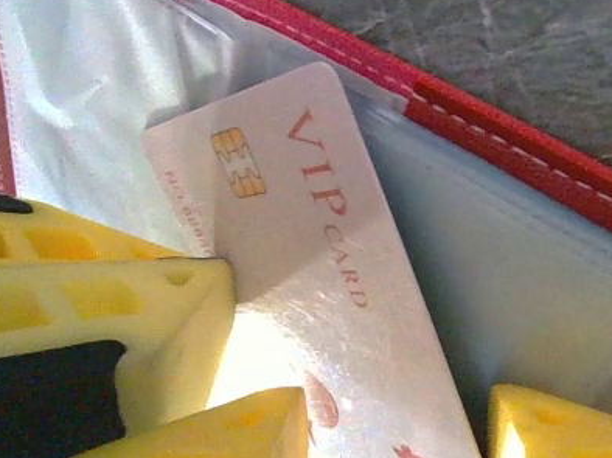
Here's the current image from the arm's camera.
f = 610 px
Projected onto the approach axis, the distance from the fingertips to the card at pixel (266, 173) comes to 0.020 m.
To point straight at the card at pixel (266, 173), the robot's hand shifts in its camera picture up.
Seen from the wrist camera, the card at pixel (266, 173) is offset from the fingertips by 0.021 m left.
